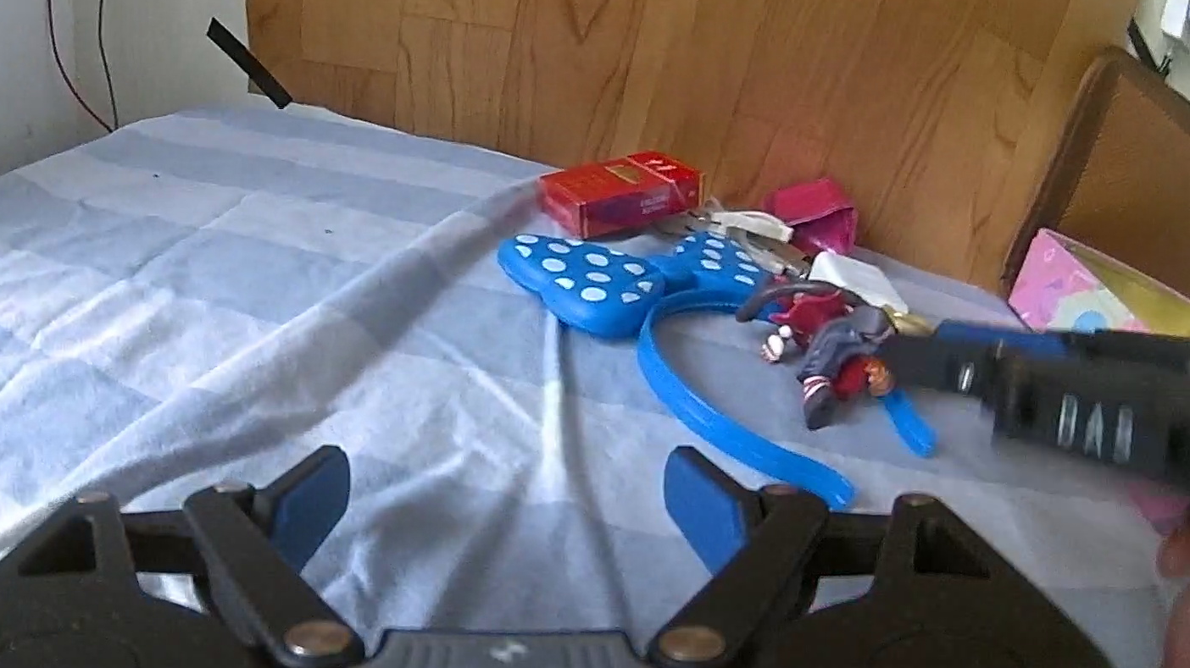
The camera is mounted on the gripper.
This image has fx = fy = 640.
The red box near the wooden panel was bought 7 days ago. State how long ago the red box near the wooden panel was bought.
7 days ago
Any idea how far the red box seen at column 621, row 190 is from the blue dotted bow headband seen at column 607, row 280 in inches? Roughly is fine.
4
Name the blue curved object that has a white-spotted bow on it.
A headband
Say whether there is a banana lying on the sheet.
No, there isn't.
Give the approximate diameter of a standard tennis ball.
A standard tennis ball is about 6.7 centimetres in diameter.
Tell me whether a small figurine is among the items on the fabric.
Yes, a small figurine is lying among the items.
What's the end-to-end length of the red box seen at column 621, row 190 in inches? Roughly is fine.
4
